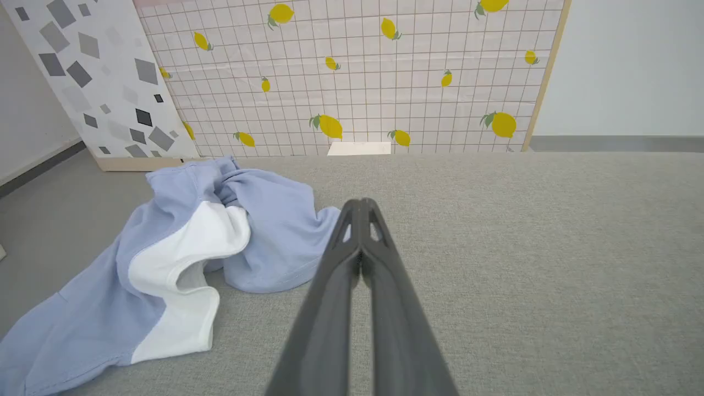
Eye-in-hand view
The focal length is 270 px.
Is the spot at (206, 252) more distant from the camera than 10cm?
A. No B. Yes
B. Yes
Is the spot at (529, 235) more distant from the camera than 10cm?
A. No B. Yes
B. Yes
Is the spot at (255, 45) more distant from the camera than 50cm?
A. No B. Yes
B. Yes
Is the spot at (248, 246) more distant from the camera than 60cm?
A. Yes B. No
B. No
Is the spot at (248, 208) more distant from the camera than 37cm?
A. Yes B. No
B. No
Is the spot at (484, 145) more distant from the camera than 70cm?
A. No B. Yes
B. Yes
